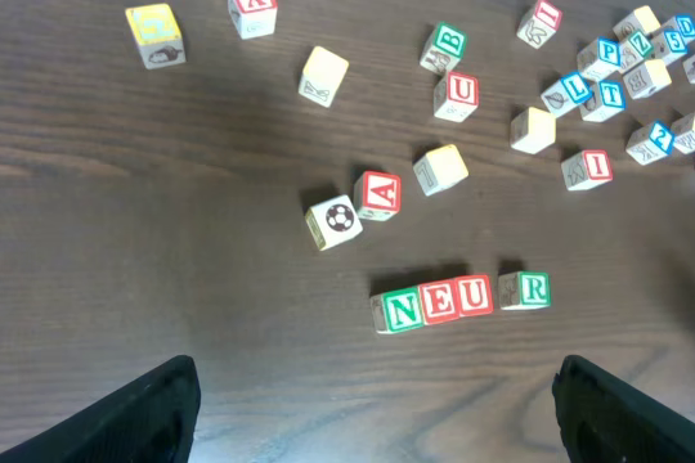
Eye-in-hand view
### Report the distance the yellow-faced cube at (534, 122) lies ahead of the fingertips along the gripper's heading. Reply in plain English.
I'd say 12.6 inches.

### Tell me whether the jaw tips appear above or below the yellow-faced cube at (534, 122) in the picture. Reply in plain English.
The jaw tips appear below the yellow-faced cube at (534, 122) in the picture.

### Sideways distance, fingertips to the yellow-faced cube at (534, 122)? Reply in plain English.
That's 5.9 inches to the right.

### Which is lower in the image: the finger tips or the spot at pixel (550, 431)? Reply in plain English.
The spot at pixel (550, 431) is lower in the image.

